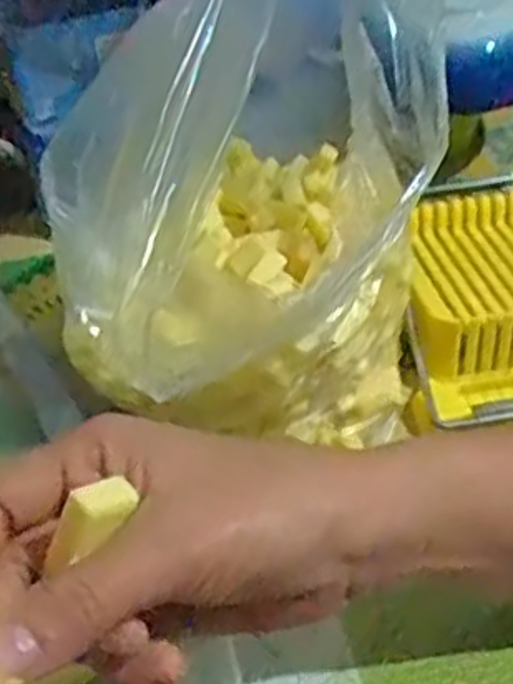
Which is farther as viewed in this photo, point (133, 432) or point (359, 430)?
point (359, 430)

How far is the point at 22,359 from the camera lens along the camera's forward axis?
0.475 m

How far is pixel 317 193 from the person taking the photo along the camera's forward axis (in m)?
0.436

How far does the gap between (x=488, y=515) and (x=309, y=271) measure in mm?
148

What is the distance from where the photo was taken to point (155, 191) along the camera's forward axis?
1.096ft

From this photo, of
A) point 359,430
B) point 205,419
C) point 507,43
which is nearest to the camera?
point 205,419

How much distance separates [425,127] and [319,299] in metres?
0.081

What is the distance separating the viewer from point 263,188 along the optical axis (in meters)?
0.440

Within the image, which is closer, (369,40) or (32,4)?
(369,40)

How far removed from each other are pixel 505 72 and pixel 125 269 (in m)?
0.322

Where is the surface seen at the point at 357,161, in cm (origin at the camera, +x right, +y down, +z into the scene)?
(3.9, -6.9, 37.4)

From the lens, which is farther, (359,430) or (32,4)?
(32,4)

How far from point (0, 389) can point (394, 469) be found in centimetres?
25.1

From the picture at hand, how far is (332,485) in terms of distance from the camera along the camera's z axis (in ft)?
0.897

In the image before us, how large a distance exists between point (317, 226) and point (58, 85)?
16.7 centimetres

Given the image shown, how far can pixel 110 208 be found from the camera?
35.1cm

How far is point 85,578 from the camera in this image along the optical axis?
0.778 ft

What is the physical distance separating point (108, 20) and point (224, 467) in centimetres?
29.4

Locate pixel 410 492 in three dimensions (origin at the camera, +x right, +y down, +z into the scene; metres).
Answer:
(0.047, 0.046, 0.283)

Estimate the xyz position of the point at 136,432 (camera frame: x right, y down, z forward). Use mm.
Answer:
(-35, 27, 277)

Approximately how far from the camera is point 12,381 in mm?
471

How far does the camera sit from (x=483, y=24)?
0.552 meters

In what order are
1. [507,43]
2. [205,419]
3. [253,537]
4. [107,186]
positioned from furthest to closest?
[507,43] > [205,419] > [107,186] > [253,537]
